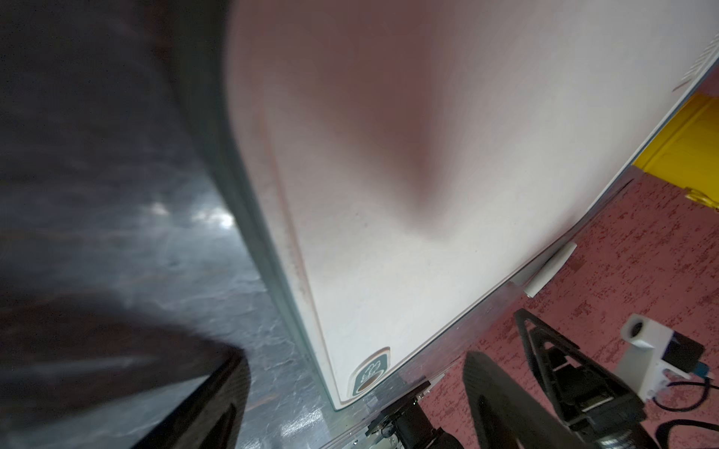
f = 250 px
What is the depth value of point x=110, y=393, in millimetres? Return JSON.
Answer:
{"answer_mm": 70}
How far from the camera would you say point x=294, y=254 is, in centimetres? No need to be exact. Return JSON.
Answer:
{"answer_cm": 7}
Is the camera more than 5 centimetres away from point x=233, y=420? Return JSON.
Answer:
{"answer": true}
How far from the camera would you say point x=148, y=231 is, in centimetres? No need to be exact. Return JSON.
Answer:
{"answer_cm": 5}
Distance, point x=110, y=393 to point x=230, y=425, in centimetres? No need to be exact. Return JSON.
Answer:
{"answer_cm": 3}
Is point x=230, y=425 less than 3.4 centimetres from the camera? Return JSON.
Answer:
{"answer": false}
